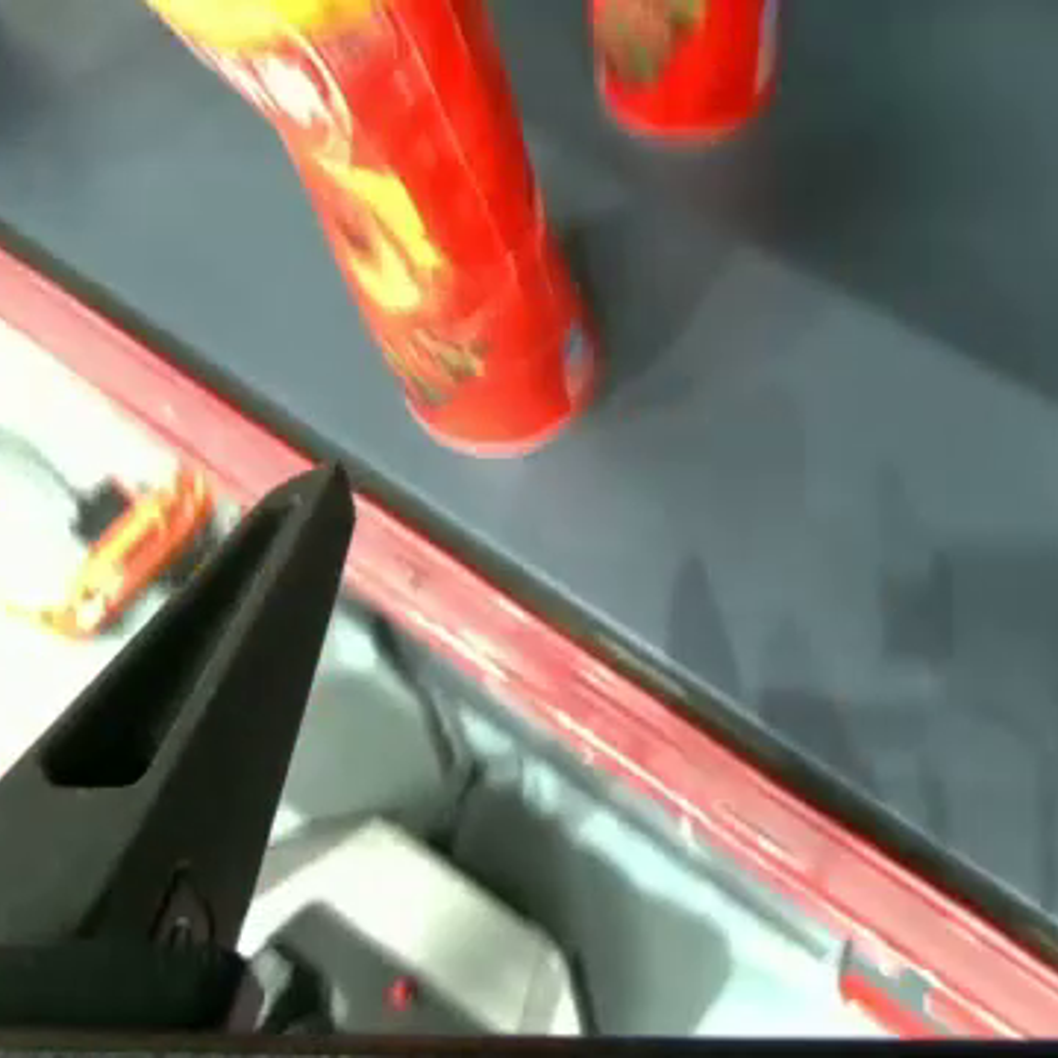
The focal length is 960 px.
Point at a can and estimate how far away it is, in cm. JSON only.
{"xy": [680, 48], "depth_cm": 31.2}
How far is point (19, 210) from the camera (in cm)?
37.7
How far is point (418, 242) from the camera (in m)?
0.207
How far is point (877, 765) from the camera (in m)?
0.268
